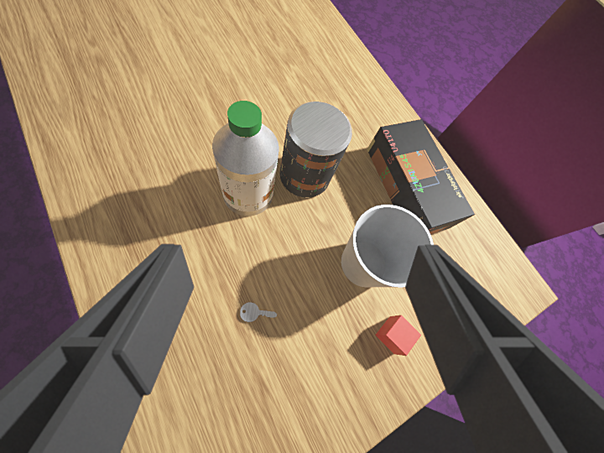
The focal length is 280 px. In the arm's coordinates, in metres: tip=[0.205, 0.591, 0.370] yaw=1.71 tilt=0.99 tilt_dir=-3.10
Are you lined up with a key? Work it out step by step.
Key: at (254, 312)
Going straight down, the gripper lands at: (265, 317)
Error right in the image: about -0.012 m
Error up in the image: about 0.005 m
Image right, in the arm's axes = (cos(yaw), sin(yaw)) = (cos(1.71), sin(1.71)) = (-0.139, 0.990)
Image up, in the arm's axes = (-sin(yaw), cos(yaw)) = (-0.990, -0.139)
Move = error right * image right + error up * image up = -0.012 * (-0.139, 0.990) + 0.005 * (-0.990, -0.139) = (-0.003, -0.013) m
Target = tip + move = (0.205, 0.591) + (-0.003, -0.013) = (0.202, 0.578) m
Length of the move = sqrt((-0.003)^2 + (-0.013)^2) = 0.013 m
Lined up (within 0.02 m)? 0.013 < 0.02, so yes
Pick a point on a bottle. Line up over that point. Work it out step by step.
Bottle: at (246, 159)
Going straight down, the gripper lands at: (265, 317)
Error right in the image: about -0.029 m
Error up in the image: about 0.138 m
Image right, in the arm's axes = (cos(yaw), sin(yaw)) = (cos(1.71), sin(1.71)) = (-0.139, 0.990)
Image up, in the arm's axes = (-sin(yaw), cos(yaw)) = (-0.990, -0.139)
Move = error right * image right + error up * image up = -0.029 * (-0.139, 0.990) + 0.138 * (-0.990, -0.139) = (-0.133, -0.048) m
Target = tip + move = (0.205, 0.591) + (-0.133, -0.048) = (0.072, 0.543) m
Length of the move = sqrt((-0.133)^2 + (-0.048)^2) = 0.141 m
Already lined up (within 0.02 m)? 0.141 >= 0.02, so no
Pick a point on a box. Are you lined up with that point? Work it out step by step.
Box: at (418, 175)
Going straight down, the gripper lands at: (265, 317)
Error right in the image: about 0.194 m
Error up in the image: about 0.180 m
Image right, in the arm's axes = (cos(yaw), sin(yaw)) = (cos(1.71), sin(1.71)) = (-0.139, 0.990)
Image up, in the arm's axes = (-sin(yaw), cos(yaw)) = (-0.990, -0.139)
Move = error right * image right + error up * image up = 0.194 * (-0.139, 0.990) + 0.180 * (-0.990, -0.139) = (-0.205, 0.167) m
Target = tip + move = (0.205, 0.591) + (-0.205, 0.167) = (0.000, 0.758) m
Length of the move = sqrt((-0.205)^2 + 0.167^2) = 0.264 m
Lined up (within 0.02 m)? 0.264 >= 0.02, so no
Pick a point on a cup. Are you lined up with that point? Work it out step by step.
Cup: at (383, 247)
Going straight down, the gripper lands at: (265, 317)
Error right in the image: about 0.152 m
Error up in the image: about 0.090 m
Image right, in the arm's axes = (cos(yaw), sin(yaw)) = (cos(1.71), sin(1.71)) = (-0.139, 0.990)
Image up, in the arm's axes = (-sin(yaw), cos(yaw)) = (-0.990, -0.139)
Move = error right * image right + error up * image up = 0.152 * (-0.139, 0.990) + 0.090 * (-0.990, -0.139) = (-0.110, 0.138) m
Target = tip + move = (0.205, 0.591) + (-0.110, 0.138) = (0.095, 0.729) m
Length of the move = sqrt((-0.110)^2 + 0.138^2) = 0.176 m
Lined up (within 0.02 m)? 0.176 >= 0.02, so no
